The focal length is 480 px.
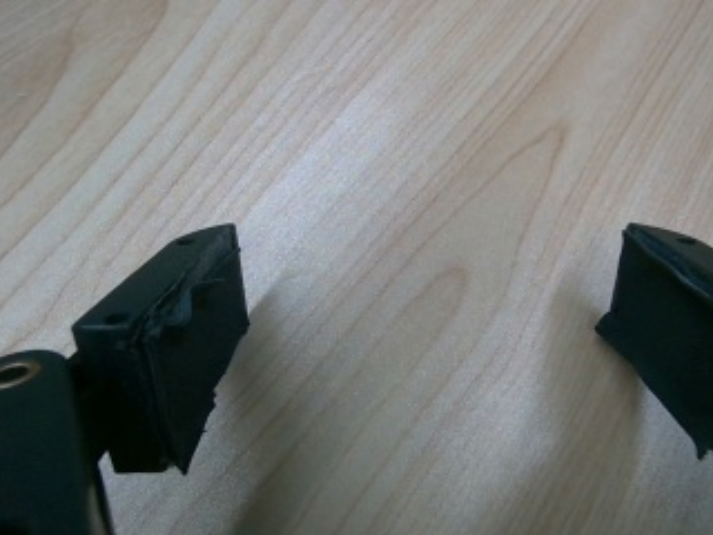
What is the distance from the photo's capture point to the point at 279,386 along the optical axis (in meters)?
0.10

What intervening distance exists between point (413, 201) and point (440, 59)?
0.05m

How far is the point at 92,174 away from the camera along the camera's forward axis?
12.0cm

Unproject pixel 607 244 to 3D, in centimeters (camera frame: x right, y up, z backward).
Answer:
(5.6, 0.5, -10.4)

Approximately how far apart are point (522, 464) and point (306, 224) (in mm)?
67

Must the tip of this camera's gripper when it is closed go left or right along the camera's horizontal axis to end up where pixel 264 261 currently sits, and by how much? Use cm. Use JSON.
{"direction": "left", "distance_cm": 4.0}

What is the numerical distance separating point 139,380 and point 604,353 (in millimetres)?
84

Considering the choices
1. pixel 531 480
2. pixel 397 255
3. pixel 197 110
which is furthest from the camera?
pixel 197 110

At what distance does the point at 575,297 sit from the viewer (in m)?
0.10

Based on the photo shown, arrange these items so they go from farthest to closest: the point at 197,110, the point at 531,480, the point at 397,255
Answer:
the point at 197,110, the point at 397,255, the point at 531,480

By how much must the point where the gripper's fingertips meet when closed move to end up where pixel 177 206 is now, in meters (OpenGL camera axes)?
(-0.061, 0.021, -0.004)

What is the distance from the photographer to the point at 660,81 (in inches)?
4.82

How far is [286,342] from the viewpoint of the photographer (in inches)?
3.93

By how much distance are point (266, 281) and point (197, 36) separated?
79 mm

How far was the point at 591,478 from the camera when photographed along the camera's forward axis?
85 mm

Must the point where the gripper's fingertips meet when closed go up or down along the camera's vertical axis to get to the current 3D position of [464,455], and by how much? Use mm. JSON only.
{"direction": "down", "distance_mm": 29}

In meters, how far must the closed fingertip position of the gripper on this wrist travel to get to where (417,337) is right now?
0.02

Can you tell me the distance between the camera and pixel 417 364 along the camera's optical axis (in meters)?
0.10

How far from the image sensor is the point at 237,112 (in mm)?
126

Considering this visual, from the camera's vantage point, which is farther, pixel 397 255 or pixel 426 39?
pixel 426 39

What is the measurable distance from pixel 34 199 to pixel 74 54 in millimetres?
47

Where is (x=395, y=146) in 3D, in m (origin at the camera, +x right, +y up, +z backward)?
(0.010, 0.030, -0.118)

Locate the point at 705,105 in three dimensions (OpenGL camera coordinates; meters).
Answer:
(0.091, 0.042, -0.118)

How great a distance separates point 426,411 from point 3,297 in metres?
0.09

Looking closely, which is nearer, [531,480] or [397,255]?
[531,480]

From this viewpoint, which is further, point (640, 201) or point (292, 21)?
point (292, 21)

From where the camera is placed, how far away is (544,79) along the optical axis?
0.410ft
